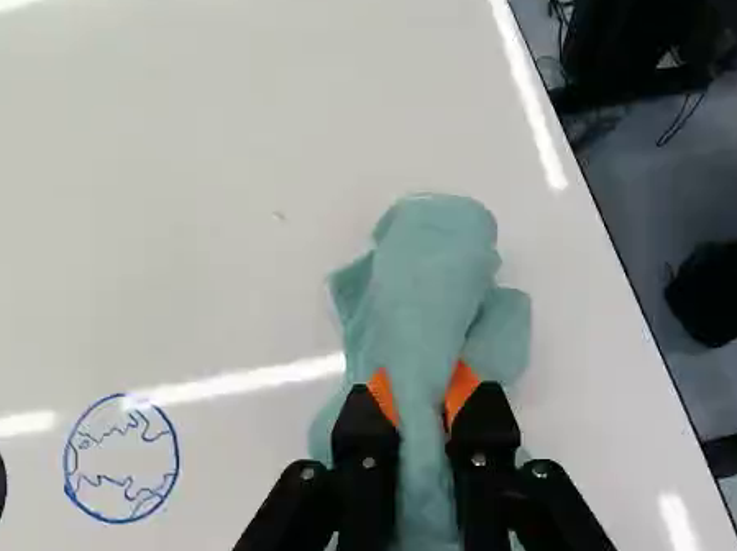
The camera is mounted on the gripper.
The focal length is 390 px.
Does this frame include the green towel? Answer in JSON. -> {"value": true}
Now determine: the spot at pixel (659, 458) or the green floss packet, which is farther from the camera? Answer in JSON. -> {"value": null}
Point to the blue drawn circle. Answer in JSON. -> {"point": [122, 458]}
